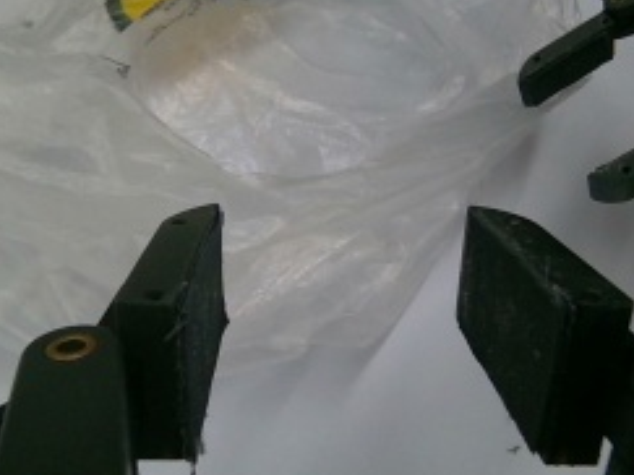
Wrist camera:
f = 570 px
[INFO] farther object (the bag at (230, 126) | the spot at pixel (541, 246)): The bag at (230, 126).
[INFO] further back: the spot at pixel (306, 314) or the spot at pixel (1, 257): The spot at pixel (306, 314).
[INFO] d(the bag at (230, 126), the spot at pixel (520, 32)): 171 millimeters.
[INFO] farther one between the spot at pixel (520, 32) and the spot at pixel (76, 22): The spot at pixel (520, 32).
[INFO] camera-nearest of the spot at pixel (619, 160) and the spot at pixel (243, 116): The spot at pixel (619, 160).
